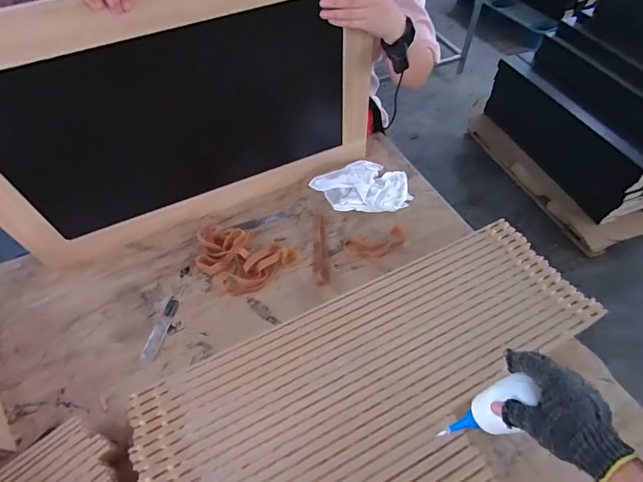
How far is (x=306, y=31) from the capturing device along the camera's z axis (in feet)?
3.013

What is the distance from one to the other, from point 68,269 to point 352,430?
2.194ft

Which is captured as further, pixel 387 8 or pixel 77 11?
pixel 387 8

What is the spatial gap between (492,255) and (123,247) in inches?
30.91

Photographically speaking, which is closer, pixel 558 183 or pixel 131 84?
pixel 131 84

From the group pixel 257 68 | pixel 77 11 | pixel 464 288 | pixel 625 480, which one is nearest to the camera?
pixel 625 480

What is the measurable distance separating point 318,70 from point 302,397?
779mm

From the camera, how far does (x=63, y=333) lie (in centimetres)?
75.1

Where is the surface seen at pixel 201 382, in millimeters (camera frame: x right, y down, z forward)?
(-195, 230, 624)

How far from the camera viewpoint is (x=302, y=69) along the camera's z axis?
96.5 cm

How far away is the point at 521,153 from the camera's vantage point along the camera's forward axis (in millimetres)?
1886

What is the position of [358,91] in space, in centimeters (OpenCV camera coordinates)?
(8.2, -33.0, 84.1)

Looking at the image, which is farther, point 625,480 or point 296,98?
point 296,98

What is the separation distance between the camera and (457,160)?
233.8 cm

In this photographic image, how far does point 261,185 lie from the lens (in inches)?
37.39

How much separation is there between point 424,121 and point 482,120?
1.091 ft

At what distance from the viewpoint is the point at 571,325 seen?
0.652m

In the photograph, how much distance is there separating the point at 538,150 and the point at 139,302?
183.9 centimetres

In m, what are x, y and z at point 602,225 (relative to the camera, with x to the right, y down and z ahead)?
(1.231, -0.068, 1.661)

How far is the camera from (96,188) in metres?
0.779

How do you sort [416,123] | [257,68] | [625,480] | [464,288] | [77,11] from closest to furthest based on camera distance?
1. [625,480]
2. [77,11]
3. [464,288]
4. [257,68]
5. [416,123]

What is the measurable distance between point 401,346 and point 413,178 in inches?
18.44

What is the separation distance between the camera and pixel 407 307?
0.687m
